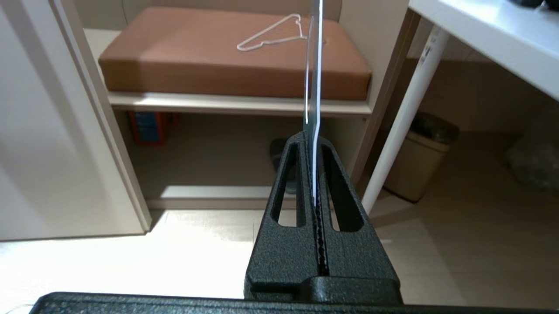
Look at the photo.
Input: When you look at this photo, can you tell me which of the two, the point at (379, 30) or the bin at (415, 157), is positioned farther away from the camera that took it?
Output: The bin at (415, 157).
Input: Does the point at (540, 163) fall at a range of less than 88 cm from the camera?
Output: No.
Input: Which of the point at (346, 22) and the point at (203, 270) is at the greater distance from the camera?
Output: The point at (346, 22).
